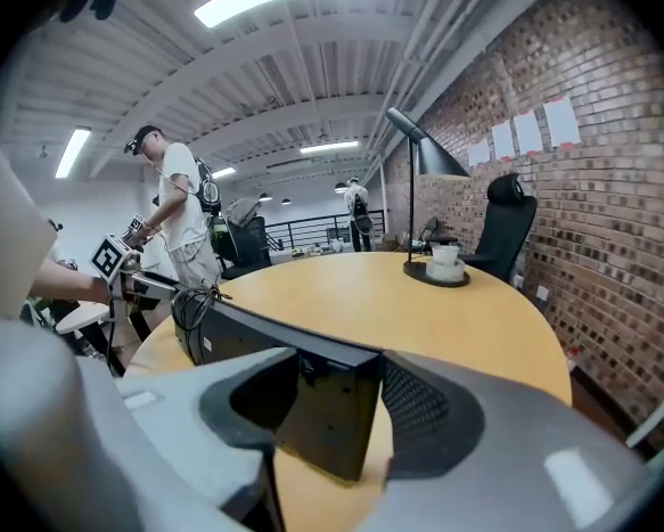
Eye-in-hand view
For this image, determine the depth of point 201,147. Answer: Approx. 2.55 m
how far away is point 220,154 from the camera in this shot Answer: Approx. 3.48 m
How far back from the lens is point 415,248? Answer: Approx. 2.30 m
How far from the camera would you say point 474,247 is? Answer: Approx. 1.53 m
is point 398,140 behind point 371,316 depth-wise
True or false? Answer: True
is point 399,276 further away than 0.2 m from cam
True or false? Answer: True
